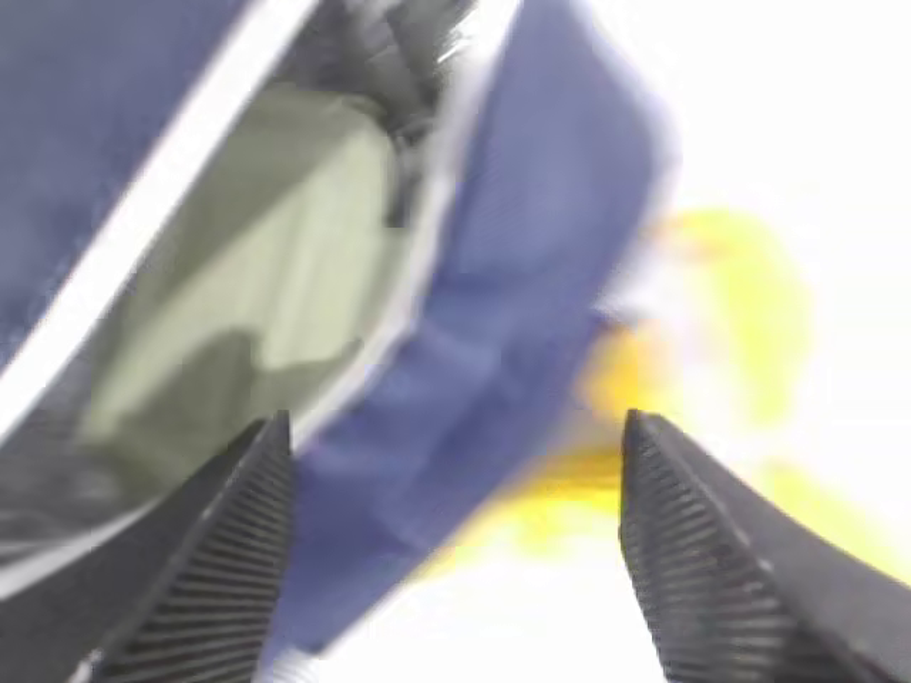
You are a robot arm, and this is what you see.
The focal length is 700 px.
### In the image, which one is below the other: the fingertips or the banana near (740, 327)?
the fingertips

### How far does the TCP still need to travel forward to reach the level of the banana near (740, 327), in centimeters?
8.4

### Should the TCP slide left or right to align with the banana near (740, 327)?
right

